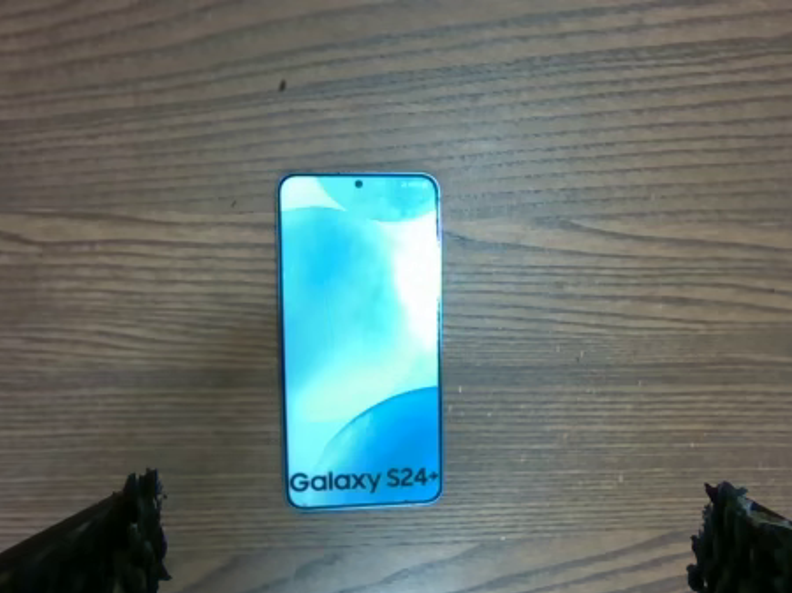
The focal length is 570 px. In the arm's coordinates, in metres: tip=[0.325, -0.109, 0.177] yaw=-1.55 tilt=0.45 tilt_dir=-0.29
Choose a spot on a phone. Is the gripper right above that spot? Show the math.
Phone: at (359, 219)
Spot straight below the gripper: (380, 377)
Gap right in the picture ≈ -0.010 m
Gap up in the picture ≈ 0.074 m
Picture right, in the arm's axes = (cos(yaw), sin(yaw)) = (cos(-1.55), sin(-1.55)) = (0.021, -1.000)
Picture up, in the arm's axes = (-sin(yaw), cos(yaw)) = (1.000, 0.021)
Move = gap right × picture right + gap up × picture up = -0.010 × (0.021, -1.000) + 0.074 × (1.000, 0.021) = (0.074, 0.012) m
Goal = tip + move = (0.325, -0.109) + (0.074, 0.012) = (0.399, -0.097) m
Length of the move = √(0.074² + 0.012²) = 0.075 m
Lined up (within 0.02 m)? 0.075 ≥ 0.02, so no
